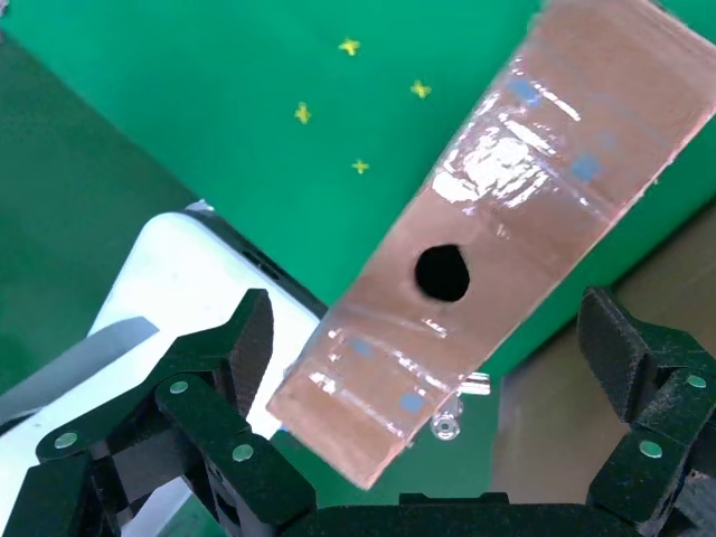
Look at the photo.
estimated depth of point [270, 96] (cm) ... 39.8
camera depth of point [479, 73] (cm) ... 33.9
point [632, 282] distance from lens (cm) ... 34.9
